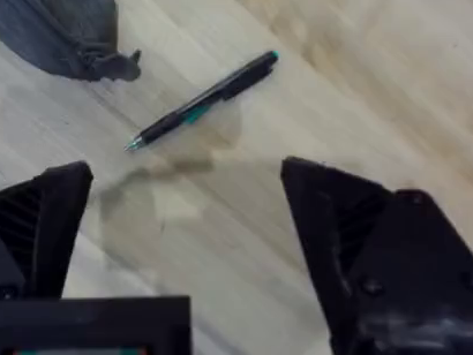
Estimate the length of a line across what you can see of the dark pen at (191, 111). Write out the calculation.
Actual size: about 14.1 cm
Edges: (132, 149), (278, 56)
Size in pixels = sqrt((278 - 132)^2 + (149 - 56)^2) = 173 px
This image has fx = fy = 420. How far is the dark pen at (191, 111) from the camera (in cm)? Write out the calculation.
Distance = focal length * actual size / size in pixels = 420 * 14.1 / 173 = 34.2 cm
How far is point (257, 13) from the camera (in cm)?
34.9
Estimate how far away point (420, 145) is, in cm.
35.3
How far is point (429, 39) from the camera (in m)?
0.354
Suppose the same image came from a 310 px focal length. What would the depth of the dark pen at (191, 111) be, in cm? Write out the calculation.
Distance = focal length * actual size / size in pixels = 310 * 14.1 / 173 = 25.3 cm
